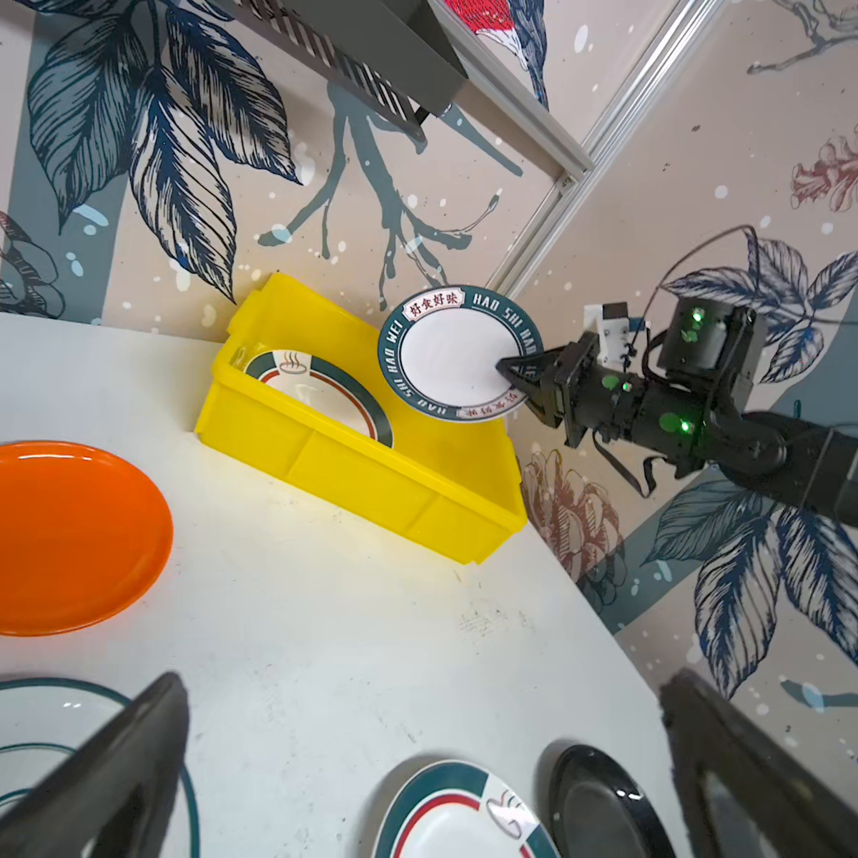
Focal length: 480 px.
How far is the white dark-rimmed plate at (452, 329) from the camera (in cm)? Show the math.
True span ~ 14.4 cm
Edge pixels: (436, 416), (478, 288)
Apparent span = sqrt((478 - 436)**2 + (416 - 288)**2) = 135 px
Distance from the camera = focal length * true span / apparent span = 480 * 14.4 / 135 = 51.2 cm
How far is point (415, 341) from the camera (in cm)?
53.9
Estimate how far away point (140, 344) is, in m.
0.533
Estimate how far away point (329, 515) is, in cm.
52.0
